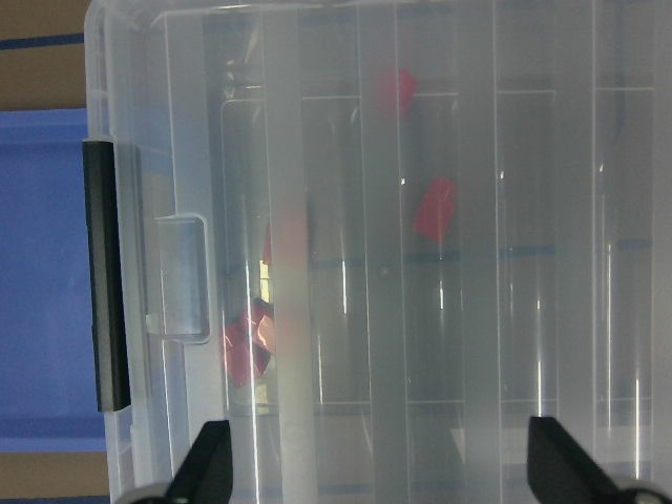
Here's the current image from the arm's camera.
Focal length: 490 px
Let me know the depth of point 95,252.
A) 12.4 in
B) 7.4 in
A
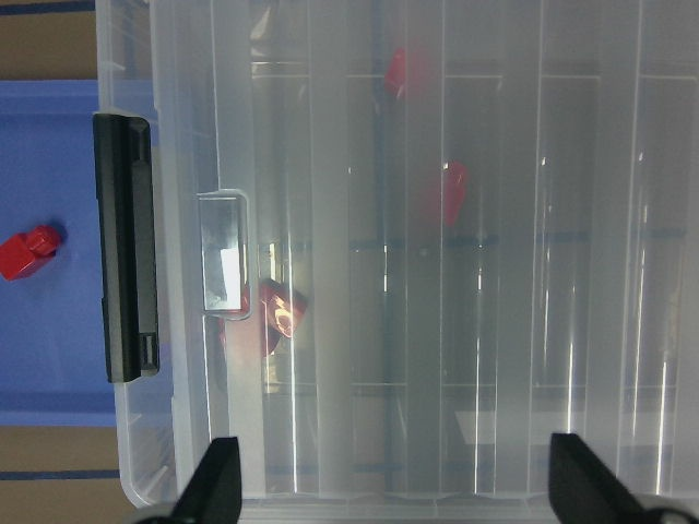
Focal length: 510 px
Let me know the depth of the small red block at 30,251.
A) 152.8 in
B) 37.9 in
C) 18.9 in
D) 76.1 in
C
